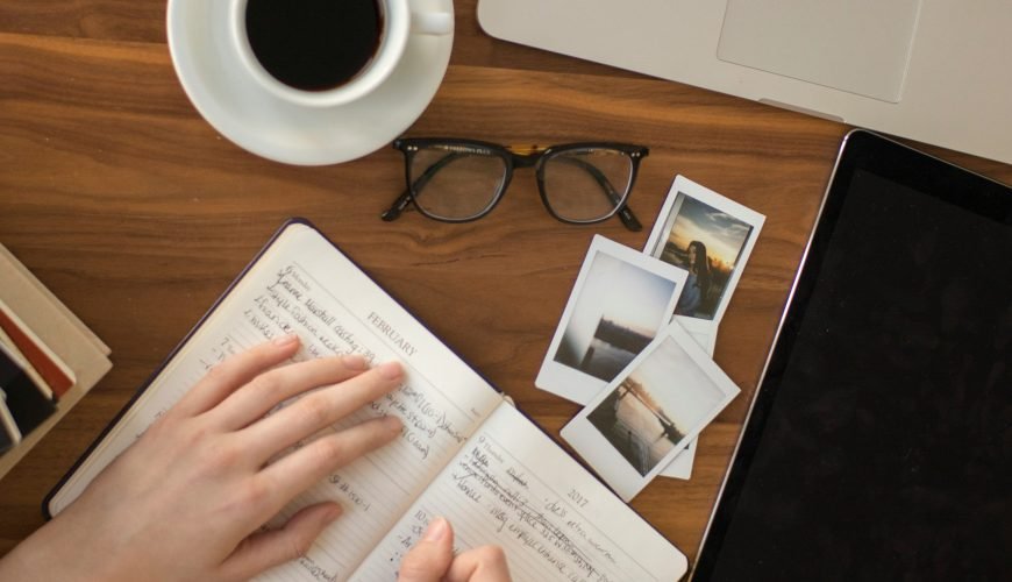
[request] Find the depth of the eyeglass lens at (455,182). Tell me briefly.
[reply] About 61.7 cm from the camera.
[request] What's the camera depth reading for the eyeglass temple arm at (417,187)? Tell me briefly.
[reply] 61.1 cm or so.
[request] Camera distance of the surface at (461,468)? Tell me briefly.
[reply] It's 61.6 cm away.
[request] How far is the eyeglasses from where the picture was taken? Tell me briefly.
[reply] 62.0 cm.
[request] In three-dimensional space, how far apart are the eyeglass lens at (455,182) and the eyeglasses at (491,174)? Tell me briefly.
[reply] The distance is about 2.0 cm.
[request] What is the depth value of the surface at (20,70)? Tell me briefly.
[reply] The camera is 57.8 cm from the surface at (20,70).
[request] Tell me the distance from the viewpoint to the surface at (154,420). Tell me briefly.
[reply] 59.6 cm or so.
